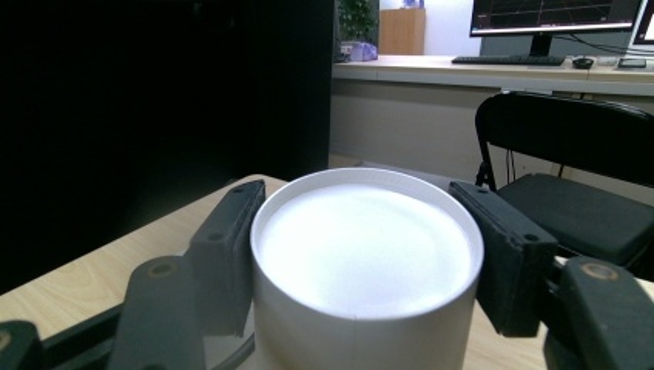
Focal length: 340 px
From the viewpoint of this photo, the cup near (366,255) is 0.080 m away.
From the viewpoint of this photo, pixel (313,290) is 0.071 m away.
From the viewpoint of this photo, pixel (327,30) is 1.276 m away.
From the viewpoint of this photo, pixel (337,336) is 0.065 m away.
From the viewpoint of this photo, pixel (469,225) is 0.083 m away.
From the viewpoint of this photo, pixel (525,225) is 0.076 m away.
